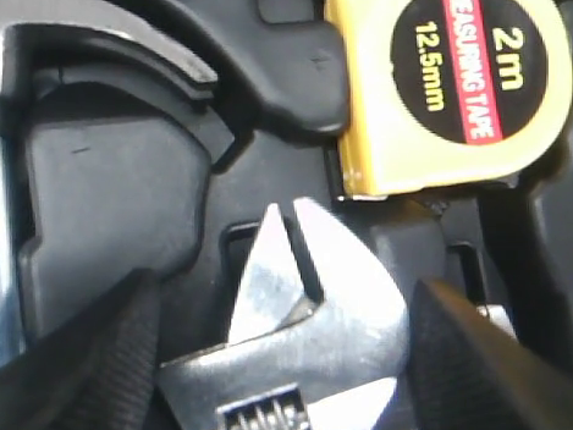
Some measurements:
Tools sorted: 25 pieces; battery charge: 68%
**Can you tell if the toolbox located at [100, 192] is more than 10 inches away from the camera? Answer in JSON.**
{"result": false}

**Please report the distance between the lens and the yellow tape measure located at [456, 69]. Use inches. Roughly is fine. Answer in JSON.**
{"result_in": 5}

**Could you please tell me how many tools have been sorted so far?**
So far, 25 pieces have been sorted.

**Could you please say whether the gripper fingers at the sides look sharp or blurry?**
The gripper fingers look blurry.

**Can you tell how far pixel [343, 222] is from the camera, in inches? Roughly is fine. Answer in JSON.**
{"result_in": 6}

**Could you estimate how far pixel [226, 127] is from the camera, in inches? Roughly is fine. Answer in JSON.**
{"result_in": 6}

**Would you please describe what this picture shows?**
A close-up of a black molded tool case holding a yellow tape measure and other tools, with a silver adjustable wrench in front and dark, blurry gripper fingers on either side.

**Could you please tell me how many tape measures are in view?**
One tape measure

